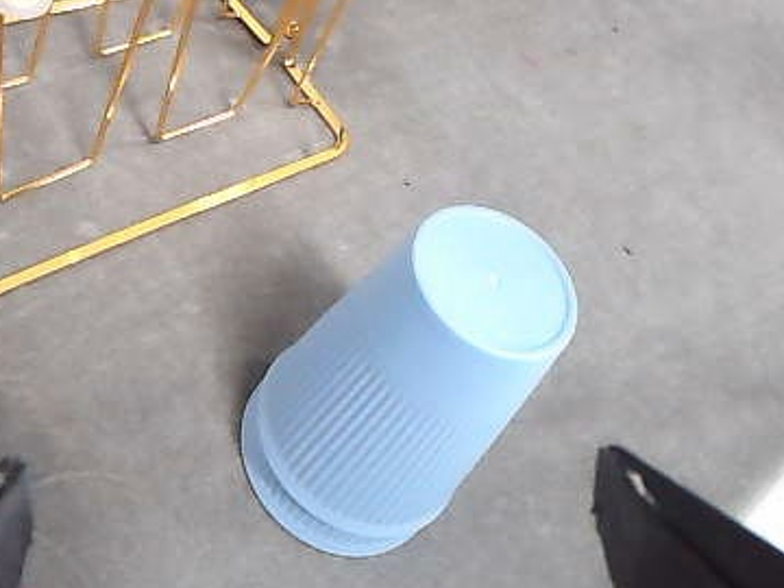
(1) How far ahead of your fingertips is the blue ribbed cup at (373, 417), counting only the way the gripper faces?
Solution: 17.0 cm
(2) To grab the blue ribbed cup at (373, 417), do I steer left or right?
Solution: right
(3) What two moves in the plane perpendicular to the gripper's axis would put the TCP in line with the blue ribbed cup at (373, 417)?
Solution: 1.8 cm right and 9.0 cm down
